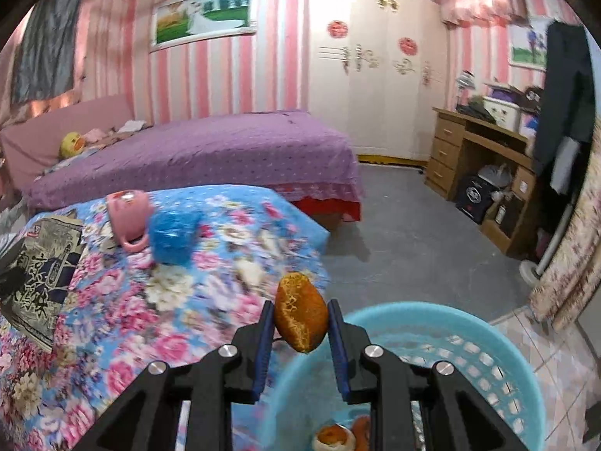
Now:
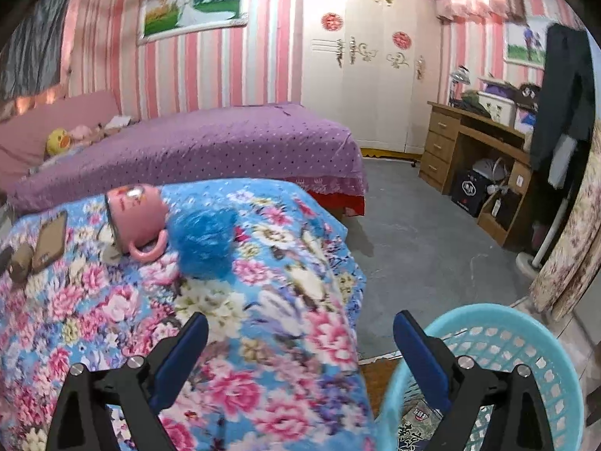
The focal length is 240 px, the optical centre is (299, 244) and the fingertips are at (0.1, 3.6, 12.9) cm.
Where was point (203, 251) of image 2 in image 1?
[166, 241]
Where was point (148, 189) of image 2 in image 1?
[140, 193]
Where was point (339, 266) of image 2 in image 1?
[299, 264]
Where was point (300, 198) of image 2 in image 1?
[271, 202]
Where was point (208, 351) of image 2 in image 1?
[161, 317]
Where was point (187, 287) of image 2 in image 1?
[157, 271]
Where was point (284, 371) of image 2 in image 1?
[207, 335]
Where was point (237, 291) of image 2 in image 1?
[191, 274]
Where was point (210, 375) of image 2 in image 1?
[159, 334]
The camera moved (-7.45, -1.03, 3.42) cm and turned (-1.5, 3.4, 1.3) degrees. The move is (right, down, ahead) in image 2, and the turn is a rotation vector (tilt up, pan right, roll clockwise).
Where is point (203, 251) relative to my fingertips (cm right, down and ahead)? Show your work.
Match in image 1: (166, 241)
Lens distortion: too large to triangulate
Depth by eye ≈ 18.1 cm
Right of the camera ≈ -7.7 cm
Down from the camera ≈ 0.6 cm
Offset = (right, down, depth) - fingertips = (-7.7, 0.6, 18.1) - (0.1, 3.6, 12.9) = (-7.8, -3.0, 5.2) cm
If I closed now, would that point be between the fingertips? no
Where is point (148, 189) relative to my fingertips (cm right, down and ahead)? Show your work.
Match in image 1: (140, 193)
Lens distortion: too large to triangulate
Depth by eye ≈ 23.4 cm
Right of the camera ≈ -17.6 cm
Down from the camera ≈ -6.4 cm
Offset = (right, down, depth) - fingertips = (-17.6, -6.4, 23.4) - (0.1, 3.6, 12.9) = (-17.7, -10.0, 10.5) cm
If I closed now, would that point be between the fingertips? no
